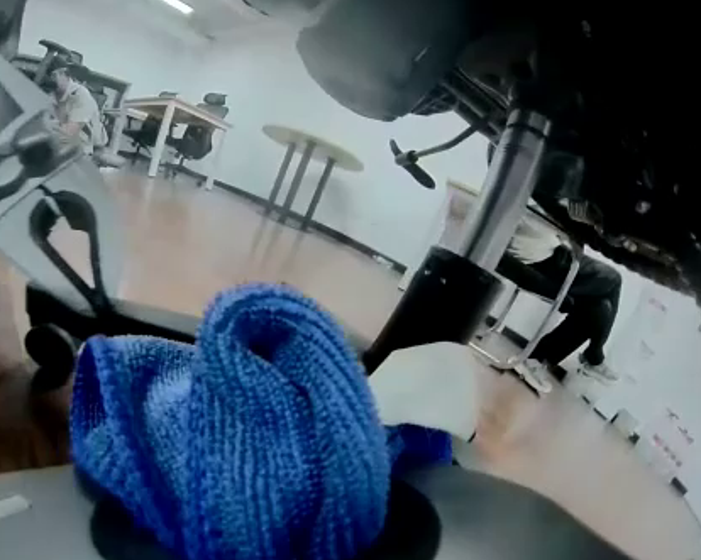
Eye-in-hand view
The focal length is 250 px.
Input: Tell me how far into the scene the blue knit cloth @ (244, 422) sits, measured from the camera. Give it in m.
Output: 0.04 meters
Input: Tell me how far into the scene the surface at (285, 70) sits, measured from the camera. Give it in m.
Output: 2.53 meters
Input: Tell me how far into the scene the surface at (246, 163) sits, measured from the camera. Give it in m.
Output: 2.69 meters
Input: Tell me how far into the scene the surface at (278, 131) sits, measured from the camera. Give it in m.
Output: 2.09 meters
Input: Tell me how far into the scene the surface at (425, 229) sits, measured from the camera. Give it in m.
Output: 2.59 meters
